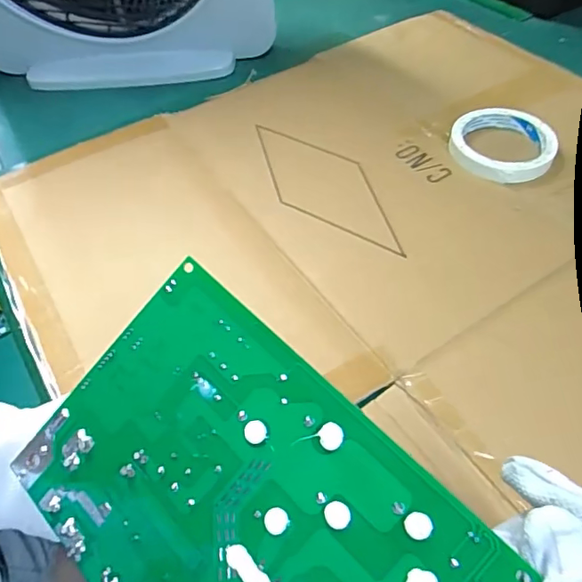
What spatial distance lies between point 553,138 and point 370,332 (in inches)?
10.90

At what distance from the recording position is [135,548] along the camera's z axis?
0.762 ft

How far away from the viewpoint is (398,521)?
0.20 metres

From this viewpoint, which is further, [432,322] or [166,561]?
[432,322]

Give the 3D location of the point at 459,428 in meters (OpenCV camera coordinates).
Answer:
(0.108, 0.088, 0.335)

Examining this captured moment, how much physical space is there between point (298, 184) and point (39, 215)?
250 millimetres

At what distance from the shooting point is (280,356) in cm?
23.6

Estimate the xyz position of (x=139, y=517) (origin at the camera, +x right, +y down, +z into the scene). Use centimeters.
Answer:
(-6.8, 10.2, 23.5)

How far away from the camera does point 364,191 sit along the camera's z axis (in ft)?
1.57

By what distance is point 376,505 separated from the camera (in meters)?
0.21

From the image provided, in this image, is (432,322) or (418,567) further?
(432,322)

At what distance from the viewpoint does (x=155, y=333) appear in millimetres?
256

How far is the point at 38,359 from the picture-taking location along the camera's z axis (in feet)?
1.27

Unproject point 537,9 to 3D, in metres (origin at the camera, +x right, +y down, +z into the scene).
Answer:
(0.330, -0.377, 0.701)

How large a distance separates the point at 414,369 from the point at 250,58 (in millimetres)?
482

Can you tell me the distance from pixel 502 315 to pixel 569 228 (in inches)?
4.38

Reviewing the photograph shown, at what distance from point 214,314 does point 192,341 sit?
1.7 cm

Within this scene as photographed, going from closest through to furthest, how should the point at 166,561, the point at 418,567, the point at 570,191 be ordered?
the point at 418,567
the point at 166,561
the point at 570,191

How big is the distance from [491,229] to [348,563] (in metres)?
0.32

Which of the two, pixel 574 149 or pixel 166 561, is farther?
pixel 574 149

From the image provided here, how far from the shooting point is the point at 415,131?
53.0 centimetres

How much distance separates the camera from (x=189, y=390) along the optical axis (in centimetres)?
24.3

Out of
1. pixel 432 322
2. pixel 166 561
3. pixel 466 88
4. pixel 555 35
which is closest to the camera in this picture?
pixel 166 561
